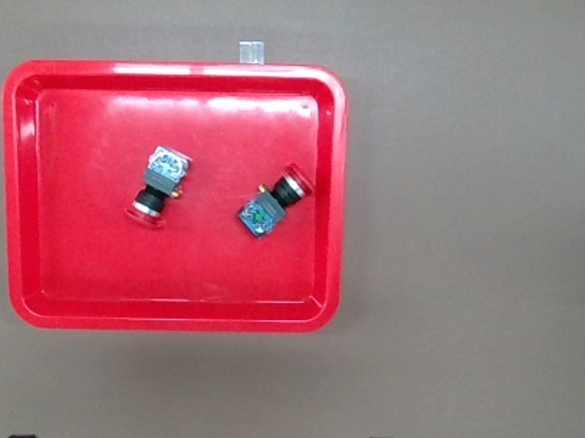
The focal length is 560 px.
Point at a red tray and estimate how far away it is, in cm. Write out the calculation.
Position in the image: (84, 121)
Opposite edges: (6, 193), (342, 199)
Size in the image = sqrt((342 - 6)**2 + (199 - 193)**2) = 336 px
Actual size ~ 32.9 cm
Depth = focal length * actual size / size in the image = 560 * 32.9 / 336 = 54.8 cm
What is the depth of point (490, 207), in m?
0.577
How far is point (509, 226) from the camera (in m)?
0.580
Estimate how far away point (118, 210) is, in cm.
57.4
